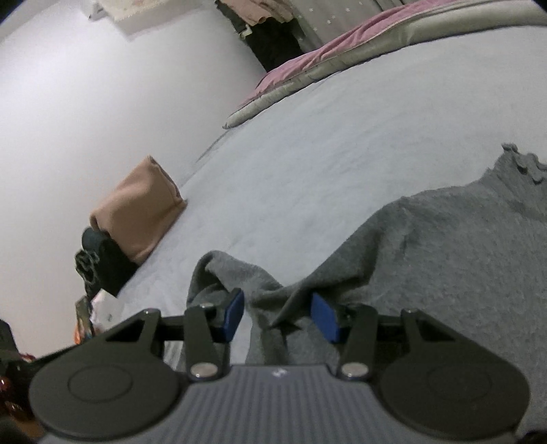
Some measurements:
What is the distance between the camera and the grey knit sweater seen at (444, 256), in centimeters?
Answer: 11.5 centimeters
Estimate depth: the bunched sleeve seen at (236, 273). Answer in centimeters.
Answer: 17.6 centimeters
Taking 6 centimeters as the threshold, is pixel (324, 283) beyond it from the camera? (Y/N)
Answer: Y
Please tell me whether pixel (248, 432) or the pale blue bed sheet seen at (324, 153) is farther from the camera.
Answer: the pale blue bed sheet seen at (324, 153)
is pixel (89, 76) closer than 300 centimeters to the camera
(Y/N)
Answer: Y
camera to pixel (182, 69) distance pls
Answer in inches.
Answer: 63.1 inches
